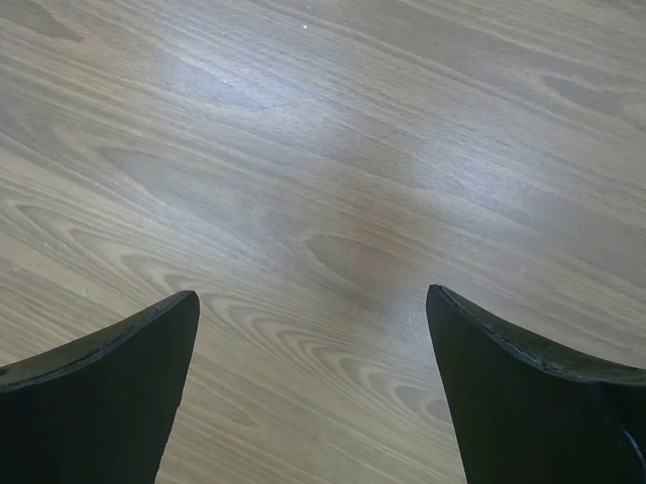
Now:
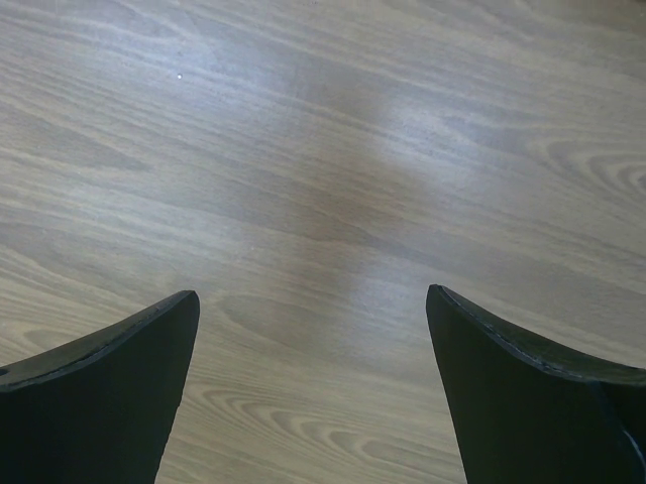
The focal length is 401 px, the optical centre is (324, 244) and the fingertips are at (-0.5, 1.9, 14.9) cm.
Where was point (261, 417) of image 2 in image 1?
[330, 363]
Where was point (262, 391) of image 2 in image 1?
[335, 336]
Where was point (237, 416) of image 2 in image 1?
[306, 360]
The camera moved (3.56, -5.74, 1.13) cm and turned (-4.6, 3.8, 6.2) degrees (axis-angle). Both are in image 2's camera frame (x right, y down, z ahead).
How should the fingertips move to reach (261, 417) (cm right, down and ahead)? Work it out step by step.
Match in image 1: (330, 363)
Lens distortion: small
Corrected for the turn = (330, 363) rotated by (4.6, -3.8, -6.2) degrees = (314, 329)
Parallax in y = 329 - 417 = -88 px
Pixels from centre = 329 - 244 = 85 px
Depth = (focal length * move down - pixels from centre * move ahead) / parallax = (401 * (-5.74) - 85 * 1.13) / (-88) = (-2301.74 - 96.05) / (-88) = -2397.79 / (-88) = 27.2 cm
Right of the camera = (x - centre x) * depth / focal length = (261 - 324) * 27.2 / 401 = -4.3 cm
Down from the camera = (y - centre y) * depth / focal length = (417 - 244) * 27.2 / 401 = 11.7 cm
From the fingertips = (right, down, depth) - fingertips = (-4.3, 11.7, 27.2) - (-0.5, 1.9, 14.9) = (-3.8, 9.8, 12.3) cm
Between the fingers? no
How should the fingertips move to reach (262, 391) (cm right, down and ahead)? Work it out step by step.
Match in image 1: (335, 336)
Lens distortion: small
Corrected for the turn = (335, 336) rotated by (4.6, -3.8, -6.2) degrees = (316, 302)
Parallax in y = 302 - 391 = -89 px
Pixels from centre = 302 - 244 = 58 px
Depth = (focal length * move down - pixels from centre * move ahead) / parallax = (401 * (-5.74) - 58 * 1.13) / (-89) = (-2301.74 - 65.54) / (-89) = -2367.28 / (-89) = 26.6 cm
Right of the camera = (x - centre x) * depth / focal length = (262 - 324) * 26.6 / 401 = -4.1 cm
Down from the camera = (y - centre y) * depth / focal length = (391 - 244) * 26.6 / 401 = 9.8 cm
From the fingertips = (right, down, depth) - fingertips = (-4.1, 9.8, 26.6) - (-0.5, 1.9, 14.9) = (-3.6, 7.9, 11.7) cm
Between the fingers? no
